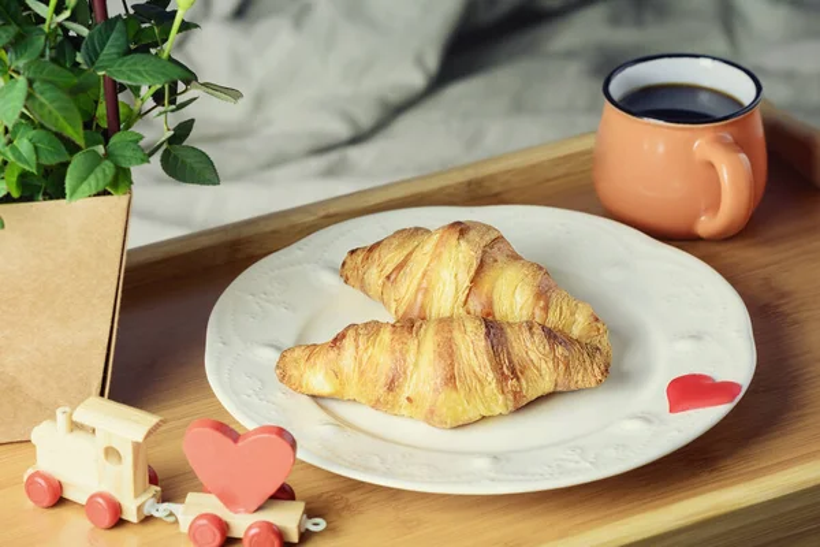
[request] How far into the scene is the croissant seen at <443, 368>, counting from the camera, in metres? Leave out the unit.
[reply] 0.899
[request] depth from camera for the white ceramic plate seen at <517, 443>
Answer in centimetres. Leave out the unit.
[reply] 89.7
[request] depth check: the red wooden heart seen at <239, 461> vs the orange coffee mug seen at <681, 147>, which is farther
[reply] orange coffee mug
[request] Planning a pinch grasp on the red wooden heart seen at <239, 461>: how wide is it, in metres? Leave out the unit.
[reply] 0.045
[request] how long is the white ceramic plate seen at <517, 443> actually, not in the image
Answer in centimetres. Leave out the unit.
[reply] 25.2
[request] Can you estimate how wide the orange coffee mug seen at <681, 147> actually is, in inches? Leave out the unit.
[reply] 3.5
